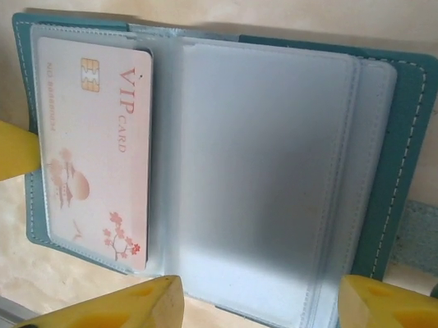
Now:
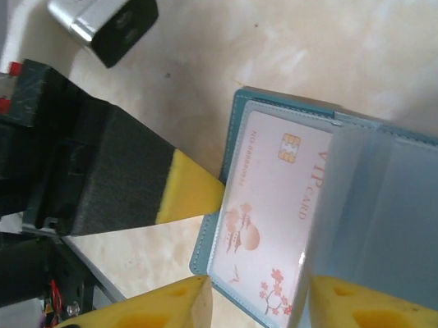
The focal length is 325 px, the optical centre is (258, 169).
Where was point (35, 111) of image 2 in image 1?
out of view
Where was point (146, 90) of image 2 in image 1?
out of view
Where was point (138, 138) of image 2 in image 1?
out of view
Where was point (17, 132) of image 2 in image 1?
out of view
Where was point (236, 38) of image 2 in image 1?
out of view
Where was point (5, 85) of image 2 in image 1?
out of view
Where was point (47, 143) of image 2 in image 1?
out of view
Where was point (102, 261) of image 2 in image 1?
out of view
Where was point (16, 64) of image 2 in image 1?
moved
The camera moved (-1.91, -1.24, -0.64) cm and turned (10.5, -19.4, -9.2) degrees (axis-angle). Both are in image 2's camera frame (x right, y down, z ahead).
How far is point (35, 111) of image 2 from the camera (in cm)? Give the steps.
In image 1: out of view, so can't triangulate
Estimated depth ≈ 11.3 cm
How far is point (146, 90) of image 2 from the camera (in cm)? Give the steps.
In image 1: out of view, so can't triangulate
Estimated depth ≈ 22.7 cm
